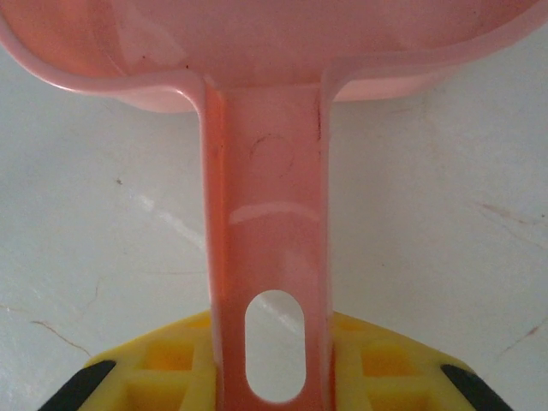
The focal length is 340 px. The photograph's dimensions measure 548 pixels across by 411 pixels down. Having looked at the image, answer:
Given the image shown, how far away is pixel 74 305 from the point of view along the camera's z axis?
14.6 cm

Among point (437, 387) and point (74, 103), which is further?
point (74, 103)

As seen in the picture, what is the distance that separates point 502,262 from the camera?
0.108 metres

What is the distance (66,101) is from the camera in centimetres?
13.5

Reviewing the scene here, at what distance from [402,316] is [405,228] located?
31mm

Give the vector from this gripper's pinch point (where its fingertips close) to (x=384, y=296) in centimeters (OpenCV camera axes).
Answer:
(3.8, -0.2, 2.4)

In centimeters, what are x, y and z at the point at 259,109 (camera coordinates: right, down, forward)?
(-0.3, -2.0, 7.0)

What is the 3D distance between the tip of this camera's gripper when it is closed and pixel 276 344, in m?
0.039

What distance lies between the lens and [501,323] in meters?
0.110

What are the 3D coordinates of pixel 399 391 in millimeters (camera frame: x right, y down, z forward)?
(23, 34, 60)

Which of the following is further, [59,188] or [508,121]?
[59,188]

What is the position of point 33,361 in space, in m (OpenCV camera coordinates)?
(-0.111, 0.073, 0.155)

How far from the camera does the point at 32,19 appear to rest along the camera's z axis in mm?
82

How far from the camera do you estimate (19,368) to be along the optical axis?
157mm

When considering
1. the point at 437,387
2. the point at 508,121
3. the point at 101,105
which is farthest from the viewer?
the point at 101,105

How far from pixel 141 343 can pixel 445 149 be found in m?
0.103

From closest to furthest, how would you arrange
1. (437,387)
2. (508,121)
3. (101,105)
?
1. (437,387)
2. (508,121)
3. (101,105)

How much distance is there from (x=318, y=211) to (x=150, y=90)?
4.1 cm

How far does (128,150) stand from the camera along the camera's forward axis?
0.132m

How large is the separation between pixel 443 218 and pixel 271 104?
0.074 metres

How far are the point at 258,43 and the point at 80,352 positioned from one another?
0.487 ft

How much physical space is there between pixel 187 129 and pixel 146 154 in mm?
20

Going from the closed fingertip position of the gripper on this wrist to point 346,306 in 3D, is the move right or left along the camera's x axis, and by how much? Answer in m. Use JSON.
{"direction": "right", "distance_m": 0.025}

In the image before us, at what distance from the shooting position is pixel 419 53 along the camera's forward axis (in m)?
0.059

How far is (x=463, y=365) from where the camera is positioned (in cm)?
6.6

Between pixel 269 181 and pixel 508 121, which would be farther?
pixel 508 121

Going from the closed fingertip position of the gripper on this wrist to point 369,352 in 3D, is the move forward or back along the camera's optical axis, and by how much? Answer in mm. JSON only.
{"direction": "back", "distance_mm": 22}
